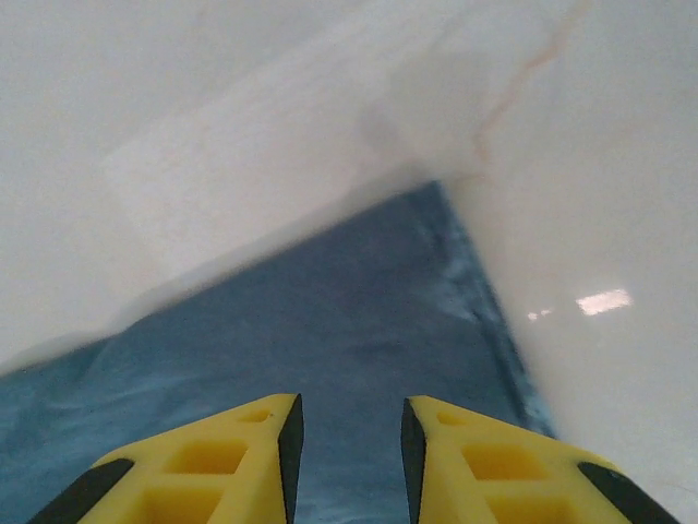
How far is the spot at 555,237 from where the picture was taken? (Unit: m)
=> Looks like 0.132 m.
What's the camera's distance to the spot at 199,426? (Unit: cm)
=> It's 7.4 cm away.
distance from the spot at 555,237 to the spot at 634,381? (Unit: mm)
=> My estimate is 59 mm.
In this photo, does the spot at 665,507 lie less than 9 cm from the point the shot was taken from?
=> No.
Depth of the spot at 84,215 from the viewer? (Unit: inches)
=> Around 6.3 in.
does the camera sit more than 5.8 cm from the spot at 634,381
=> Yes.
